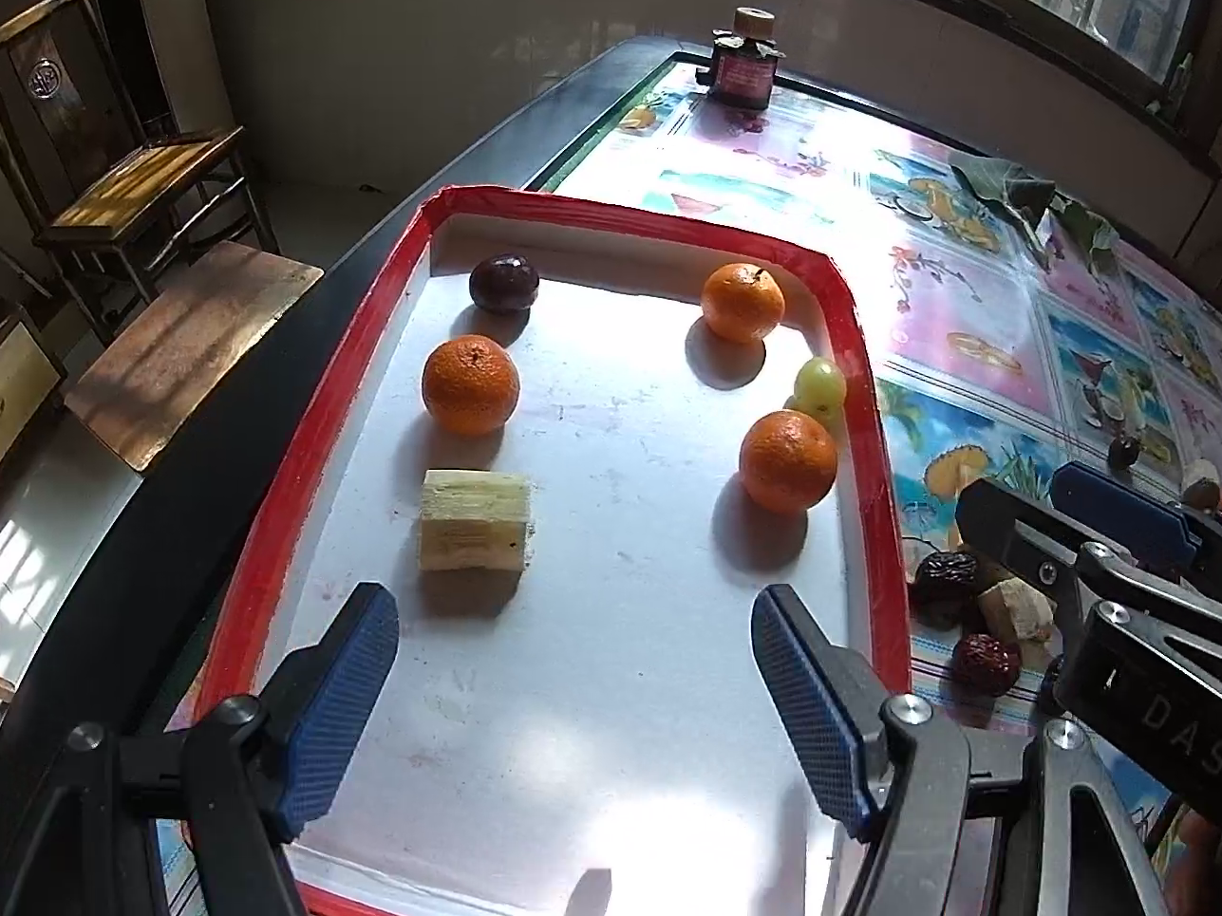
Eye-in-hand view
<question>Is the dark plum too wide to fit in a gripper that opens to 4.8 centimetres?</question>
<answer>no</answer>
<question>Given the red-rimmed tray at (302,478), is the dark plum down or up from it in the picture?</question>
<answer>up</answer>
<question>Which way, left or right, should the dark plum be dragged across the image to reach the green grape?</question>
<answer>right</answer>
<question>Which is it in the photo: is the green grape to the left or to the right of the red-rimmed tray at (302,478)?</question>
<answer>right</answer>
